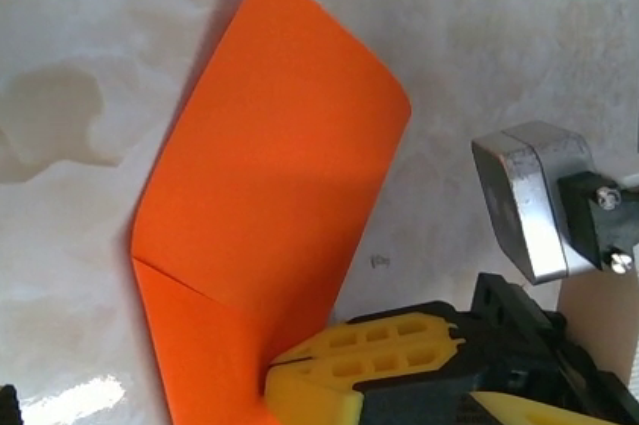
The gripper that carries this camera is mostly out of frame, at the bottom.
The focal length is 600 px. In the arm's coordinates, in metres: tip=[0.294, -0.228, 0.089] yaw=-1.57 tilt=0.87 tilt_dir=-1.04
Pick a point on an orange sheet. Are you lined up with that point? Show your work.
Orange sheet: at (270, 166)
Where the gripper would land, going straight down: (17, 327)
Error right in the picture: about 0.086 m
Error up in the picture: about 0.039 m
Picture right, in the arm's axes = (cos(yaw), sin(yaw)) = (cos(-1.57), sin(-1.57)) = (0.001, -1.000)
Picture up, in the arm's axes = (-sin(yaw), cos(yaw)) = (1.000, 0.001)
Move = error right * picture right + error up * picture up = 0.086 * (0.001, -1.000) + 0.039 * (1.000, 0.001) = (0.039, -0.086) m
New position = tip + move = (0.294, -0.228) + (0.039, -0.086) = (0.333, -0.314) m
Distance to move = sqrt(0.039^2 + (-0.086)^2) = 0.094 m
Lined up (within 0.02 m)? 0.094 >= 0.02, so no
